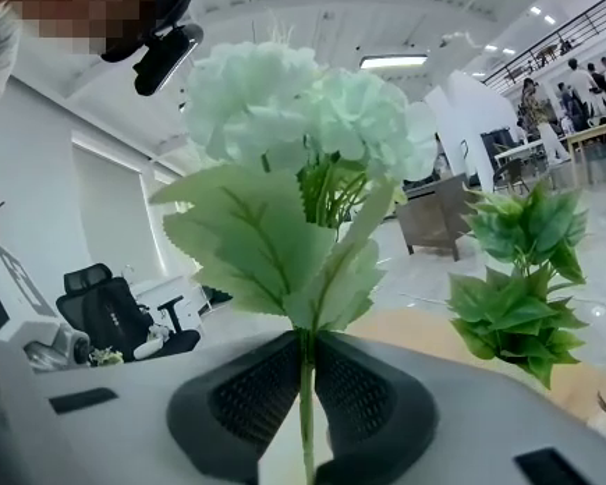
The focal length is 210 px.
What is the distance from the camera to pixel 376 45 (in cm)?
217.7

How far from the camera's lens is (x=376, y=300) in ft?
5.542

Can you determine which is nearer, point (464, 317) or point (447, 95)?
point (464, 317)

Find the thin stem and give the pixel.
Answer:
[308,410]

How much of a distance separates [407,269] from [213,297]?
10.618 feet

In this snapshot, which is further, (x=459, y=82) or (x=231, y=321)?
(x=459, y=82)

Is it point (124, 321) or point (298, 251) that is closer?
point (298, 251)

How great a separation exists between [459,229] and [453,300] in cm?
188.6

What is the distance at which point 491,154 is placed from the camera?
9.620ft

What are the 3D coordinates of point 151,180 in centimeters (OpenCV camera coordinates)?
(-256.5, -100.8, 301.9)

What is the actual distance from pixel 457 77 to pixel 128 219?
6.285 metres

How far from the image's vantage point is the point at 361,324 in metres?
0.635

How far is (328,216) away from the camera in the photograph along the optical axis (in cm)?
10.2

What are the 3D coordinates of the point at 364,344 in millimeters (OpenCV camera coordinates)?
(27, 45, 86)

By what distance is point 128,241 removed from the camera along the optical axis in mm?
2326

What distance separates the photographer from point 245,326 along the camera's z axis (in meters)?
2.238

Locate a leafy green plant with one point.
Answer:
(525,278)

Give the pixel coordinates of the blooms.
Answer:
(297, 110)

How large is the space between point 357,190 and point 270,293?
0.066m

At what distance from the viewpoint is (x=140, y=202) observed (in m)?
2.735
